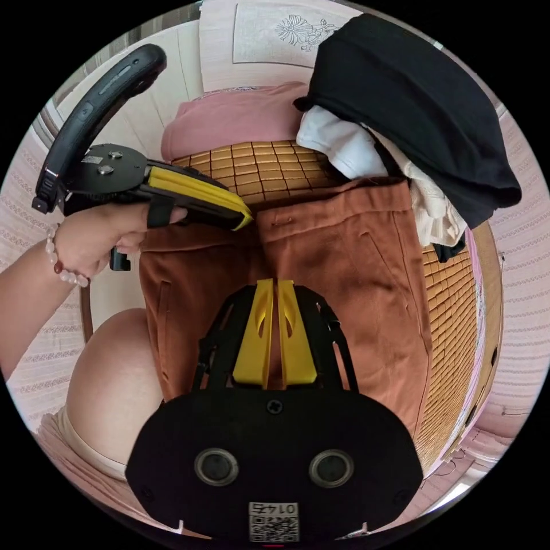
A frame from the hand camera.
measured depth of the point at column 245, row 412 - 4.1 cm
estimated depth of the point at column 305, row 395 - 4.6 cm
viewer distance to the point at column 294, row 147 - 19.2 cm
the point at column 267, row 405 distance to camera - 4.4 cm
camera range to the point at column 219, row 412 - 4.1 cm
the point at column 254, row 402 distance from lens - 4.4 cm
